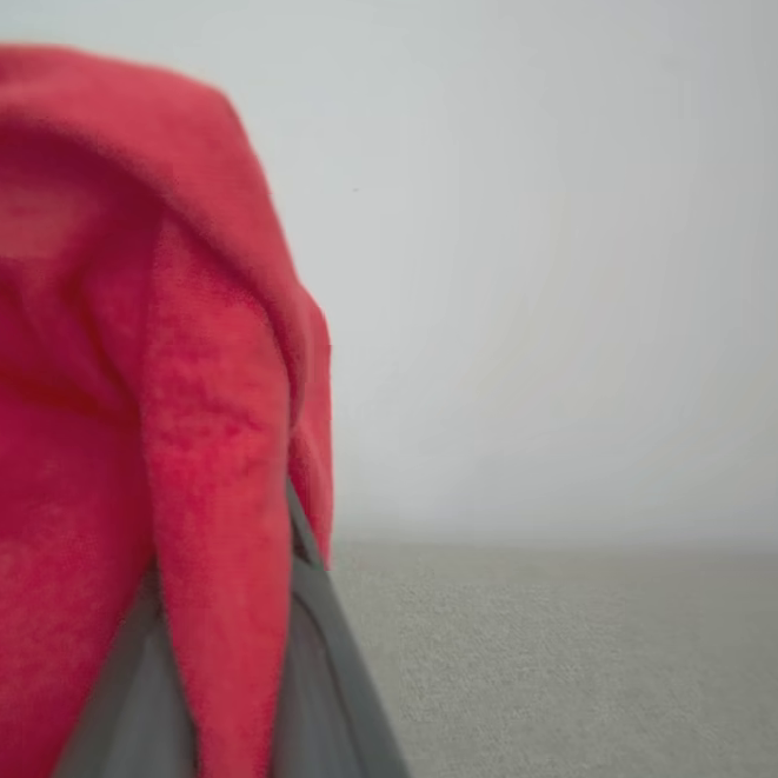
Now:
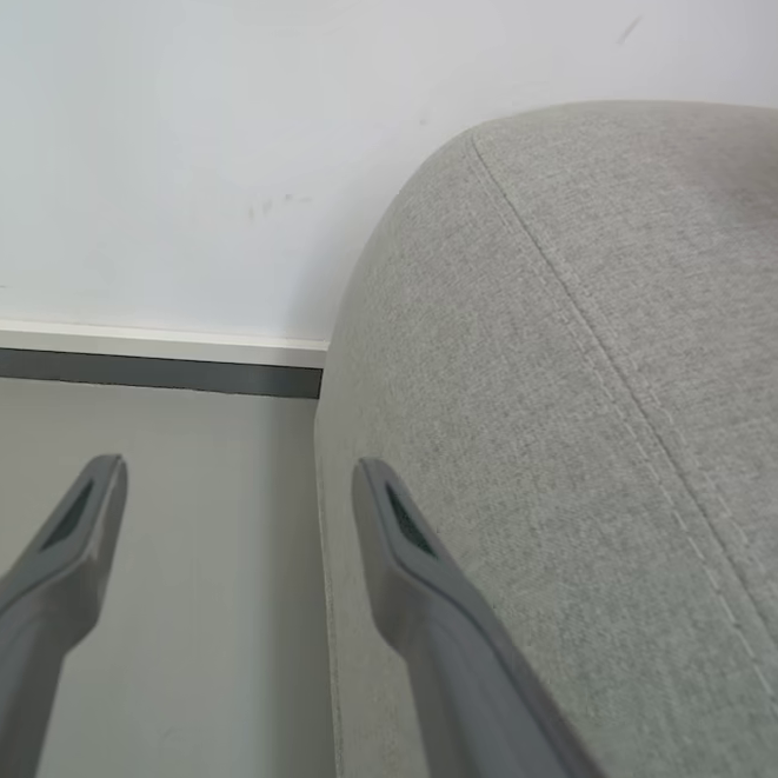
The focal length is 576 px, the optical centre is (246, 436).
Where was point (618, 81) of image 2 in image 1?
[339, 499]
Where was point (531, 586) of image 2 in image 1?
out of view
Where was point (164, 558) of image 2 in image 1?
out of view
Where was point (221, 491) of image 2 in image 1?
out of view
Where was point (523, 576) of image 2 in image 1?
out of view
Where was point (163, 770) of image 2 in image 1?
out of view
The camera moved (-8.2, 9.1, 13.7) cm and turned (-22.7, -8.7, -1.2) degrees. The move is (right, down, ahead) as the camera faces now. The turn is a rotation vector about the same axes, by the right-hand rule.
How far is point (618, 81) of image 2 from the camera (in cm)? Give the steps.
Match in image 1: (339, 499)
Lens distortion: too large to triangulate
Estimated depth ≈ 38.1 cm
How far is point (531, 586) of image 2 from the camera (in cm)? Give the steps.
Match in image 1: out of view, so can't triangulate
Estimated depth ≈ 14.1 cm
